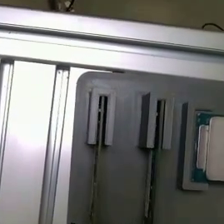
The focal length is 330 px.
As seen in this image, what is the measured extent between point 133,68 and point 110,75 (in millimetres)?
19

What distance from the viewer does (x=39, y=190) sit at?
22.3 centimetres

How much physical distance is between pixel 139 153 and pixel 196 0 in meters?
1.094

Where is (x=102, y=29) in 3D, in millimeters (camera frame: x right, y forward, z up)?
(-8, 237, 58)

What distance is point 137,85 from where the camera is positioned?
22.9cm

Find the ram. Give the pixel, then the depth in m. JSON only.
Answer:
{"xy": [95, 179], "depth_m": 0.218}

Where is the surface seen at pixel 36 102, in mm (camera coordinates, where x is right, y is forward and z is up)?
(-54, 229, 7)

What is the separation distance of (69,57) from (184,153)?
10.2 cm

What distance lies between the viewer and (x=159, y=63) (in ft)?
0.785

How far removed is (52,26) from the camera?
0.232m

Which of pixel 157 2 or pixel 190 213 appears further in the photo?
pixel 157 2

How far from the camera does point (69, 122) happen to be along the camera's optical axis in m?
0.229

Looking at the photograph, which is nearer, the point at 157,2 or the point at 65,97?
the point at 65,97

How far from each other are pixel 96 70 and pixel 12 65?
0.059 meters

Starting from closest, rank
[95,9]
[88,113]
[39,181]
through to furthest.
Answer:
1. [88,113]
2. [39,181]
3. [95,9]

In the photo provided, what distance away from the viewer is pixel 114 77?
0.228 metres

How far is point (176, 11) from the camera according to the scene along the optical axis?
3.899ft

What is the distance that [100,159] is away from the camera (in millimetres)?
221
